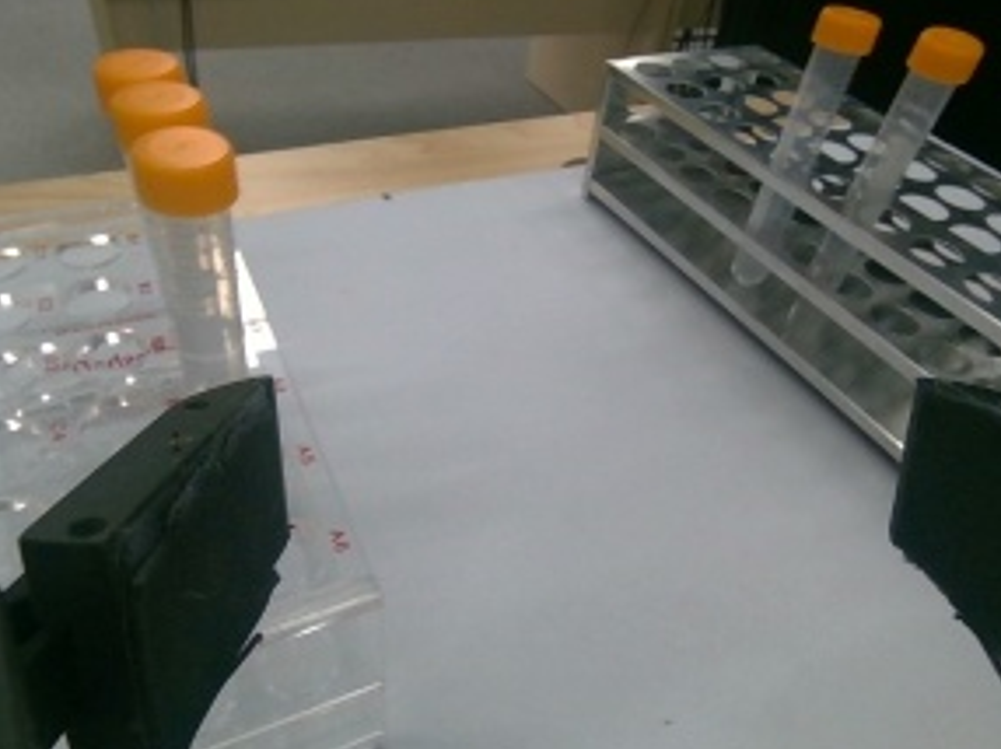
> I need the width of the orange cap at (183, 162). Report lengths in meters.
Looks like 0.021m.
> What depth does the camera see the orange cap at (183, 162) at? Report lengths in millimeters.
Somewhere near 155mm.
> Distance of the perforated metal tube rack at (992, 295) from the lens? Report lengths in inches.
About 9.7in.
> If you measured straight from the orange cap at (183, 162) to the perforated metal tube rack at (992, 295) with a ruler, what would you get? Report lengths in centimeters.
About 24.2cm.
